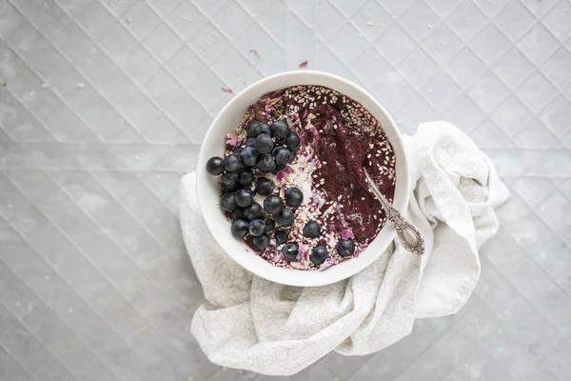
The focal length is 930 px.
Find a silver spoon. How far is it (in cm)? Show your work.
Location: (400, 222)
Edge pixels: (363, 169), (422, 254)
Span in pixels = √((422 - 363)² + (254 - 169)²) = 103 px
Physical span ≈ 7.7 cm
Depth = focal length · physical span / span in pixels = 930 · 7.7 / 103 = 69.5 cm
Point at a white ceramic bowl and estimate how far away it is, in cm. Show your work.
Location: (213, 194)
Edge pixels: (287, 284), (297, 70)
Span in pixels = √((297 - 287)² + (284 - 70)²) = 214 px
Physical span ≈ 15.8 cm
Depth = focal length · physical span / span in pixels = 930 · 15.8 / 214 = 68.7 cm
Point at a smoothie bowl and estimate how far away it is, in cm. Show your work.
Location: (302, 177)
Edge pixels: (286, 284), (317, 72)
Span in pixels = √((317 - 286)² + (284 - 72)²) = 214 px
Physical span ≈ 15.9 cm
Depth = focal length · physical span / span in pixels = 930 · 15.9 / 214 = 69.1 cm
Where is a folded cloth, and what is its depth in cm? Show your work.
Location: (363, 296)
Edge pixels: (200, 345), (505, 196)
Span in pixels = √((505 - 200)² + (345 - 196)²) = 339 px
Physical span ≈ 27.1 cm
Depth = focal length · physical span / span in pixels = 930 · 27.1 / 339 = 74.3 cm
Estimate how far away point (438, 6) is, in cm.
81.3
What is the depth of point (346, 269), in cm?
70.0
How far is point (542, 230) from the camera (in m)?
0.823
